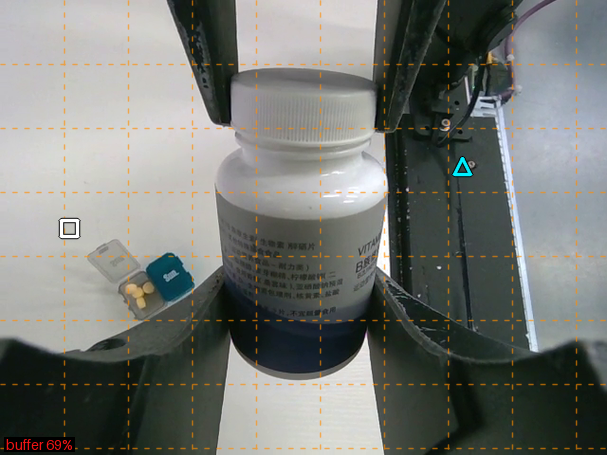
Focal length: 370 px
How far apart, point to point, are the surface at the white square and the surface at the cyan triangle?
41.7 cm.
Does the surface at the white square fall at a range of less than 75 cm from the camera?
Yes.
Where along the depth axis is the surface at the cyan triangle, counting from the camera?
42.0 cm.
